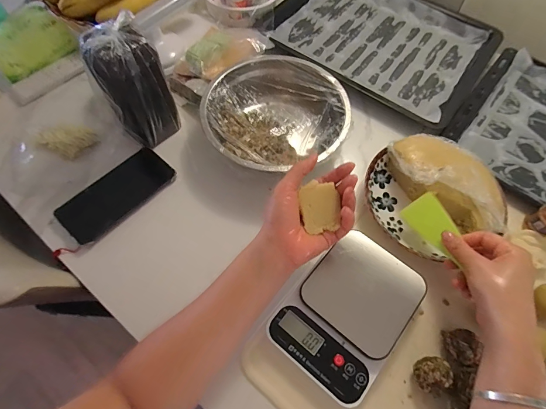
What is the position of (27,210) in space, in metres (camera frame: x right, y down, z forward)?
(-0.351, 0.008, 0.466)

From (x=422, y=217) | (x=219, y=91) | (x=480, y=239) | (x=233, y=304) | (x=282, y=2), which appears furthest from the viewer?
(x=282, y=2)

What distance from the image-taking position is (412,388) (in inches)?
14.74

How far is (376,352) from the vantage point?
364 mm

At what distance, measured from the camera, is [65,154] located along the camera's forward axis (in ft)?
1.583

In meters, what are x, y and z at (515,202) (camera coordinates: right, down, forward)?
(0.360, -0.003, 0.483)

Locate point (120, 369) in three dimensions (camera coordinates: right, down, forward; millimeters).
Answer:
(-154, 168, 331)

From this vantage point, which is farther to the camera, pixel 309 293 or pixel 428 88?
pixel 428 88

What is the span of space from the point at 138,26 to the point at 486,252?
0.572 meters

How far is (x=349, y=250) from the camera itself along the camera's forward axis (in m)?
0.415

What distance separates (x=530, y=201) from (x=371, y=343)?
13.25 inches

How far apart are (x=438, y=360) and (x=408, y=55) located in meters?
0.525

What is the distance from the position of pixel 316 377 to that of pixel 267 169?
25.5cm

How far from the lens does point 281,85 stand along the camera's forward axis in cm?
48.9

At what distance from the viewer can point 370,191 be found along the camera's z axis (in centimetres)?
46.5

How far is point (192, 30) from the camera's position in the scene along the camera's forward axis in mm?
601

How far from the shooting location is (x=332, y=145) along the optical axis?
442 millimetres

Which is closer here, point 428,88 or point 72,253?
point 72,253

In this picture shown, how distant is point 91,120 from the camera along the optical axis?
52.2cm

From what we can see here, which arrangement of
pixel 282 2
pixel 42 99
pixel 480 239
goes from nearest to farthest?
pixel 480 239, pixel 42 99, pixel 282 2

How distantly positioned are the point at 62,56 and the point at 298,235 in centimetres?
52.5

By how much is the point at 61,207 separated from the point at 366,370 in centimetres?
45.1

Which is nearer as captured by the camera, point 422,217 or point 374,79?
point 422,217
